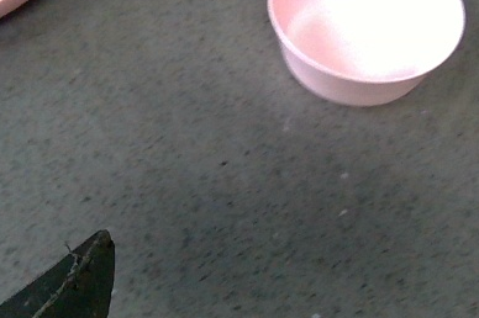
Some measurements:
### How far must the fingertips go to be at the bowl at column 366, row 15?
28.3 centimetres

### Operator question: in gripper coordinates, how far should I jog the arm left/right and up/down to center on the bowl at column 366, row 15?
right by 5.5 centimetres and down by 3.3 centimetres

